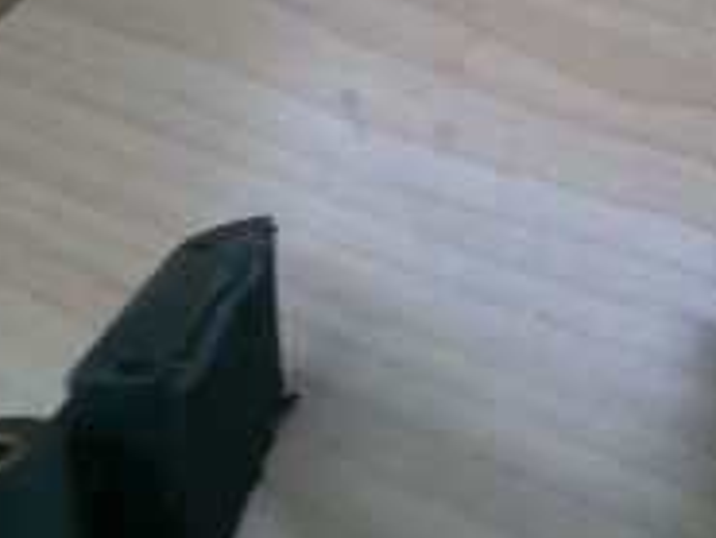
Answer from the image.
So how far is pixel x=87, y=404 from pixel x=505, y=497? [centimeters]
~5 centimeters
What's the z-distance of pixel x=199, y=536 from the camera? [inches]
~3 inches
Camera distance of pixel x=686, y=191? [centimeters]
~12 centimeters
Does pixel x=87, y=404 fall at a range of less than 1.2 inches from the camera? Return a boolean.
false
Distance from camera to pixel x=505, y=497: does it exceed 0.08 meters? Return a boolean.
true
